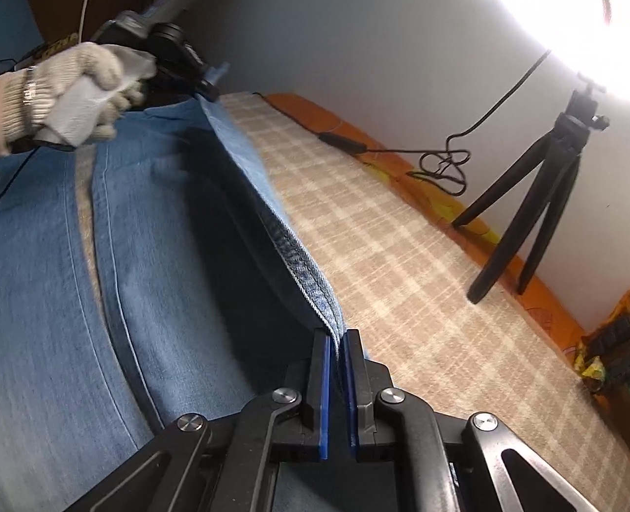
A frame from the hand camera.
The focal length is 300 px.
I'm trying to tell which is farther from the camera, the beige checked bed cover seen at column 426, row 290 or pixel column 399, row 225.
Pixel column 399, row 225
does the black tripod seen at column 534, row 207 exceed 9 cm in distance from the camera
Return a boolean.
True
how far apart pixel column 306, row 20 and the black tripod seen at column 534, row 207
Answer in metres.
0.439 m
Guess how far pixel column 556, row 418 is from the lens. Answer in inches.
6.6 in
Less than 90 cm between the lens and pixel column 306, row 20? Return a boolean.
True
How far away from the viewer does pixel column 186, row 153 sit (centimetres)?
26.7 cm
